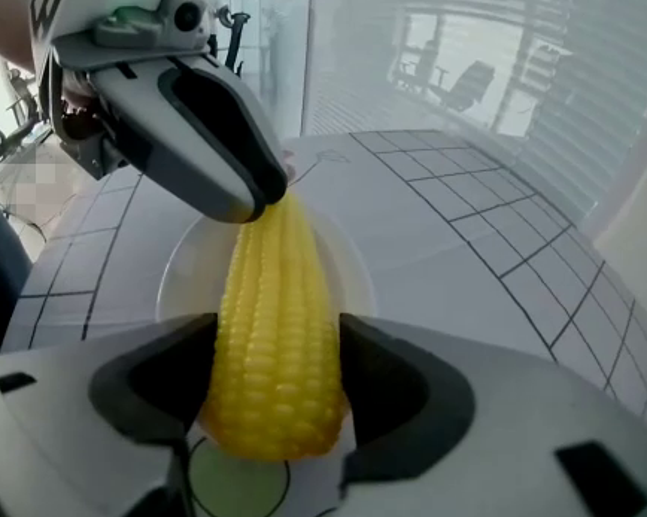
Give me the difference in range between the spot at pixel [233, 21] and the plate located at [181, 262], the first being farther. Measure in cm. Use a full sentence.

The spot at pixel [233, 21] is more remote from the camera than the plate located at [181, 262] by 69.7cm.

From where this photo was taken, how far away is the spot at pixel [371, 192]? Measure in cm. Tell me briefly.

The depth of the spot at pixel [371, 192] is 21.8cm.

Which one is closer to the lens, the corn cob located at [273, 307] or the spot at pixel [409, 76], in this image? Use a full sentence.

Comparing the corn cob located at [273, 307] and the spot at pixel [409, 76], the smaller distance from the camera belongs to the corn cob located at [273, 307].

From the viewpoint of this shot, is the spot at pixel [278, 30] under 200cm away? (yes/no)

yes

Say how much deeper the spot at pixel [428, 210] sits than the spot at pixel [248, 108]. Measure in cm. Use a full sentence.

The distance from the camera to the spot at pixel [428, 210] minus the distance to the spot at pixel [248, 108] comes out to 10.2cm.

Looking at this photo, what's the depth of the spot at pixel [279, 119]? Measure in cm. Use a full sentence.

Relative to the camera, the spot at pixel [279, 119] sits at a depth of 134.8cm.

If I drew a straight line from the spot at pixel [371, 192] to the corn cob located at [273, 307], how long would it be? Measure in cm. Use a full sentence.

The direct distance between the spot at pixel [371, 192] and the corn cob located at [273, 307] works out to 17.0cm.

